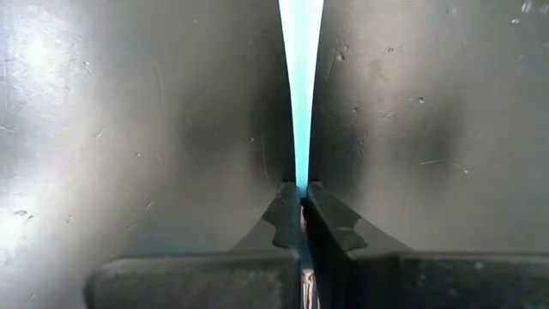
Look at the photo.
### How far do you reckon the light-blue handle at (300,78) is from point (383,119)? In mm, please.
29 millimeters.

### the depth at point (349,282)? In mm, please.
56 millimeters.

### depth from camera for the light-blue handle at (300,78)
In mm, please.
84 millimeters.

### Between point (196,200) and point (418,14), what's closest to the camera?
Point (418,14).

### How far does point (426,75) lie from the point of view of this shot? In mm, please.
81 millimeters.

